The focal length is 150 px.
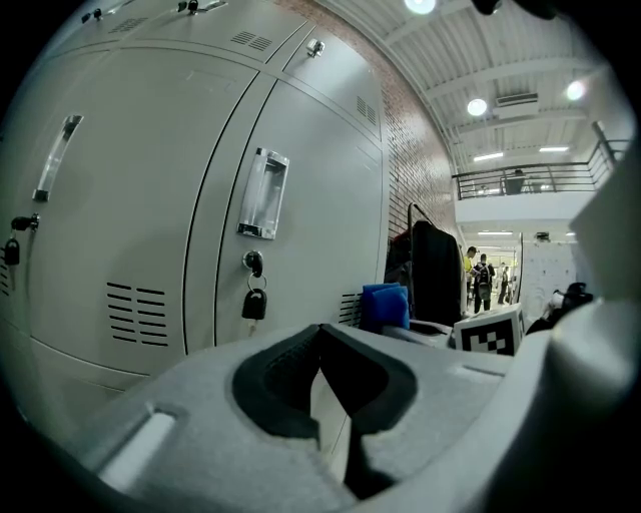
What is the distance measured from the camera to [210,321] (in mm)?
129

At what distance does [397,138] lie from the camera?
1251 millimetres

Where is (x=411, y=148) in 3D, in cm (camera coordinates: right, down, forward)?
(109.8, -128.8, 146.8)

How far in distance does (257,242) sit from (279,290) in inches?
2.40

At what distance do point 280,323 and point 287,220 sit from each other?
12.7cm

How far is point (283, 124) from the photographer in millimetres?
167

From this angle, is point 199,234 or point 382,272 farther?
point 382,272

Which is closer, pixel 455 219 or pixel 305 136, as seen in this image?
pixel 305 136

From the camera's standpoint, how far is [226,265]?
14.0 centimetres

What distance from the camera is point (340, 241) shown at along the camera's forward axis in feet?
0.749

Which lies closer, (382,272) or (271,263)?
(271,263)

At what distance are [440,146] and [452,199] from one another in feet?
4.750

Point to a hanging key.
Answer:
[254, 302]

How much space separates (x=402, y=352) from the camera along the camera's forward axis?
0.063 meters

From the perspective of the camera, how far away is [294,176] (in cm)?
18.1

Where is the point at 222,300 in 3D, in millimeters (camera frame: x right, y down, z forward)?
(-102, 48, 137)

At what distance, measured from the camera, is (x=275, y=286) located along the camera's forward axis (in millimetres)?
172

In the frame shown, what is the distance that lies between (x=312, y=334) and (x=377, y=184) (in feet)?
0.985
